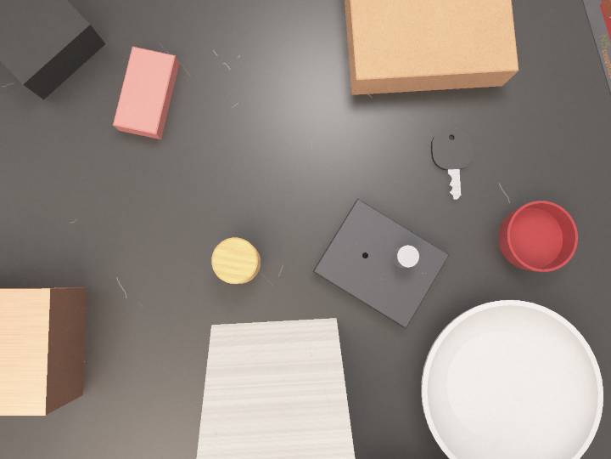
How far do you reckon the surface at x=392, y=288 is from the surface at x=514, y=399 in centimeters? 10.8 centimetres
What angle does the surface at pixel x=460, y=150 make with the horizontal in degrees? 0 degrees
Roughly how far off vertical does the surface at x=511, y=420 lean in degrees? 90 degrees
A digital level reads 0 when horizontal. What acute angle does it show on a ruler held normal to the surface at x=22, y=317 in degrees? 90 degrees
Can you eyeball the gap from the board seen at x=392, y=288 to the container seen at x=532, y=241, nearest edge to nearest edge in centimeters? 3.7 centimetres
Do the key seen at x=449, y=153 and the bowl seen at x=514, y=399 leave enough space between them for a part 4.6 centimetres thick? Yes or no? Yes
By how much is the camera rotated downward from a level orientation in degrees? 85 degrees
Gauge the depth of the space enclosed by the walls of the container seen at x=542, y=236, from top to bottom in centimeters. 1.5 centimetres
